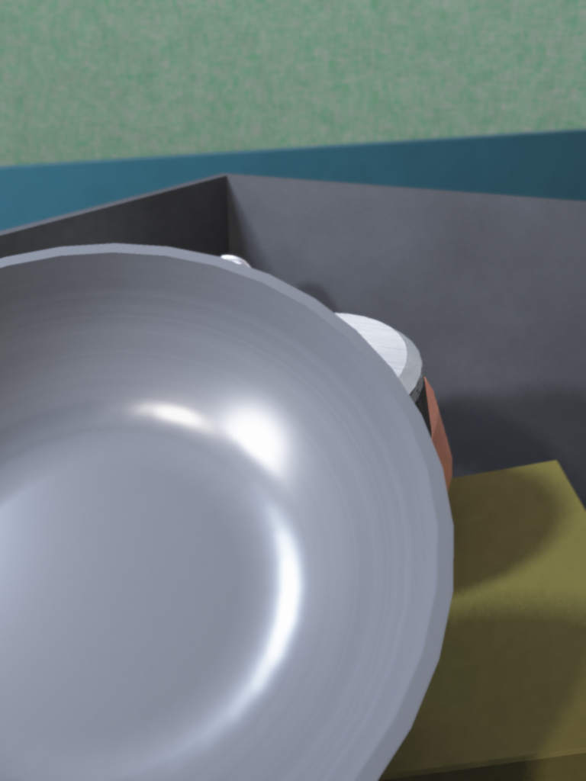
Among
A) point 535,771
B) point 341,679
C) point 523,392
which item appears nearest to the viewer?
point 341,679

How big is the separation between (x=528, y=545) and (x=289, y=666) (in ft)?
0.45

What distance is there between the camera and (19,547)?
206 millimetres

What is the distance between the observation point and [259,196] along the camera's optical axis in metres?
0.46

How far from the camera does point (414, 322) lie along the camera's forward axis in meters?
0.44

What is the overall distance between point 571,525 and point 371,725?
16.8 cm

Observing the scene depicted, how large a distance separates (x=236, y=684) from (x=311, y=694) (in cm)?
1.8

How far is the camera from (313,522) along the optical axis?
0.663ft

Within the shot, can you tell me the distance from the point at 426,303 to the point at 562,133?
677mm

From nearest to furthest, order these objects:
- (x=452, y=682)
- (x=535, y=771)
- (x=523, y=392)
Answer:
(x=535, y=771), (x=452, y=682), (x=523, y=392)

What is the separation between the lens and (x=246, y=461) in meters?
0.21

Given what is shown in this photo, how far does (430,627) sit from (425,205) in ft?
0.94

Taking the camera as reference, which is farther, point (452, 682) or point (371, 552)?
point (452, 682)

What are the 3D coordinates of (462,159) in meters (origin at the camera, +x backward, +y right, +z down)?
(-0.975, 0.180, -0.246)

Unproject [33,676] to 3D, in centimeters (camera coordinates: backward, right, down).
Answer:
(-18.9, -5.4, 5.9)

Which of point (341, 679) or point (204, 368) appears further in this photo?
point (204, 368)

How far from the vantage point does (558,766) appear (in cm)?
20.7

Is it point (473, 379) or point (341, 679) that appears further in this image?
point (473, 379)

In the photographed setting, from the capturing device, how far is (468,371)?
1.421 feet

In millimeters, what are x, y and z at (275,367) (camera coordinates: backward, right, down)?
(-214, -4, -5)

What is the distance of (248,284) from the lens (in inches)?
8.35

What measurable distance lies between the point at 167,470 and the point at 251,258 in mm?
267

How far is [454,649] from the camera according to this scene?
253mm
